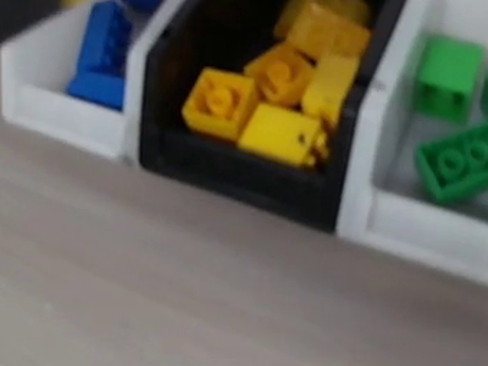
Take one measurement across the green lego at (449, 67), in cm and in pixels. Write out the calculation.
True span ≈ 4.9 cm
Opposite edges: (437, 117), (457, 38)
Span in the image = √((457 − 437)² + (117 − 38)²) = 81 px
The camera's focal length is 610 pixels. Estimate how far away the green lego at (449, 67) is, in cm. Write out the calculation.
Distance = focal length × true span / span in the image = 610 × 4.9 / 81 = 36.9 cm
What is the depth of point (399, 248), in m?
0.289
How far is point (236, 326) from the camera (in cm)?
31.1
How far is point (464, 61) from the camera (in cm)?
34.0
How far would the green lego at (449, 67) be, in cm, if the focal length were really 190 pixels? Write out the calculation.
Distance = focal length × true span / span in the image = 190 × 4.9 / 81 = 11.5 cm
